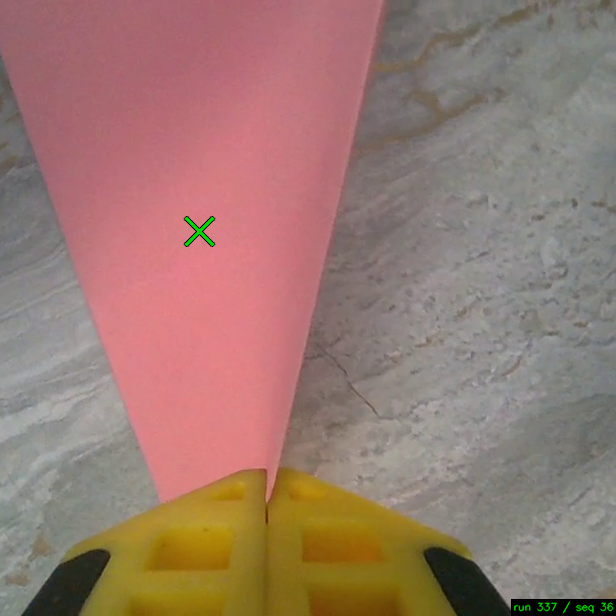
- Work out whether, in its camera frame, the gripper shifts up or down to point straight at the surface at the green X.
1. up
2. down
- 1
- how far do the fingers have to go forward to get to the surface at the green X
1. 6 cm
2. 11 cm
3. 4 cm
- 3
